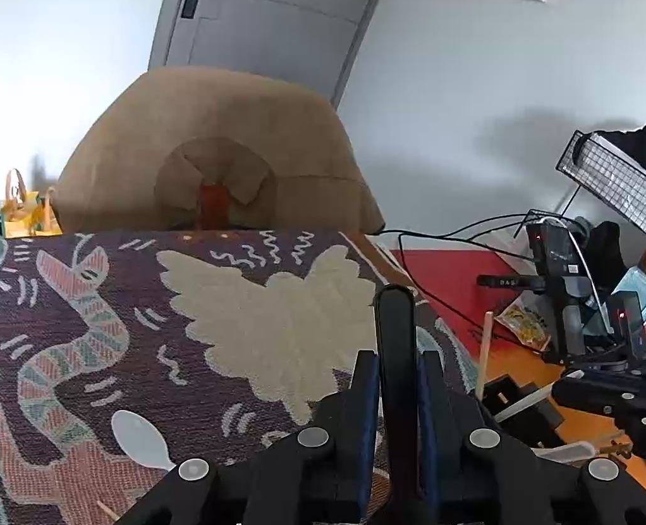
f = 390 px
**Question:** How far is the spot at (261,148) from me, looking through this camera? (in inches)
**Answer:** Depth: 25.1 in.

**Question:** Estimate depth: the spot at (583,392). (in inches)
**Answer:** Its depth is about 6.9 in.

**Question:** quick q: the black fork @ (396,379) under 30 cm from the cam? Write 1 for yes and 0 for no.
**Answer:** 1

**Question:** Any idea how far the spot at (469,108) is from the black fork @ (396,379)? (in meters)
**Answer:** Estimated: 1.117 m.

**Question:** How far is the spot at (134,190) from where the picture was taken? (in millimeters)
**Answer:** Looks like 576 mm.

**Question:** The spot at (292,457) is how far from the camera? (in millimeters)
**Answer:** Roughly 77 mm.

